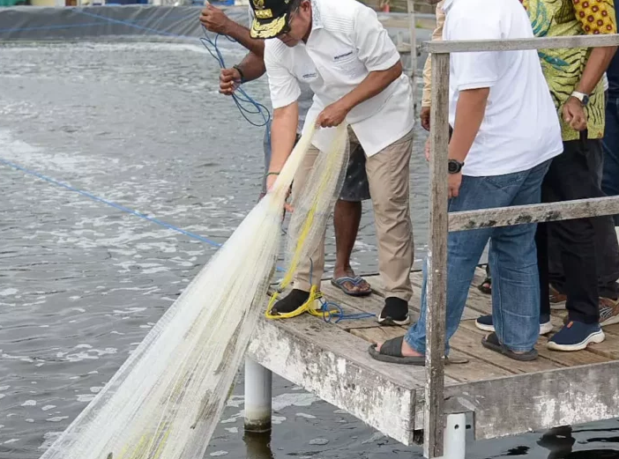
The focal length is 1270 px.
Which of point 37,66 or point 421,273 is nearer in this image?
point 421,273

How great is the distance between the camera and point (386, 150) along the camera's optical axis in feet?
16.9

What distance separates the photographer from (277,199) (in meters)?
4.97

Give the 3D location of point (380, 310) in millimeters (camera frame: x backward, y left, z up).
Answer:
(-5389, -300, -343)

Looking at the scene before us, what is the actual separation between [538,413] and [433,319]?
61 centimetres

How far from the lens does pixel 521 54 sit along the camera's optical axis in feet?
14.4

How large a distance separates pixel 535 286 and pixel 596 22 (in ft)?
3.46

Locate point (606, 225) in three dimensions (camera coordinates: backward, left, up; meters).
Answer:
(-5.14, -1.19, 0.01)

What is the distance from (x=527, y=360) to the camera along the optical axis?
4767 millimetres

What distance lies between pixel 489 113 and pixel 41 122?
48.4 feet

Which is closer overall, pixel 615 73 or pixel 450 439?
pixel 450 439

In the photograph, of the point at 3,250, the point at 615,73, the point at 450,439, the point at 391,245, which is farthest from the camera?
the point at 3,250

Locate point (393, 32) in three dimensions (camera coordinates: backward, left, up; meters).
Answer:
(-27.45, -1.82, 4.27)

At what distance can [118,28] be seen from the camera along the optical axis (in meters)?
35.6

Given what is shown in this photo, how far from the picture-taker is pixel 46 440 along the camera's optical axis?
598 cm

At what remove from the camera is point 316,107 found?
5381 millimetres

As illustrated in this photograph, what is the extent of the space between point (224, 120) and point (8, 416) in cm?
1257

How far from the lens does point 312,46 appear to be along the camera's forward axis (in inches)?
196

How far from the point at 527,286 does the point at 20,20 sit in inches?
1241

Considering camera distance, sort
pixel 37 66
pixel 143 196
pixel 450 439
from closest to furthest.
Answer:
pixel 450 439
pixel 143 196
pixel 37 66

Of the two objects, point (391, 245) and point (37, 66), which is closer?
point (391, 245)

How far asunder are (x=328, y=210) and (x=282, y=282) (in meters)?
0.40

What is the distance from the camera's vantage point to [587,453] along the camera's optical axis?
19.4 feet
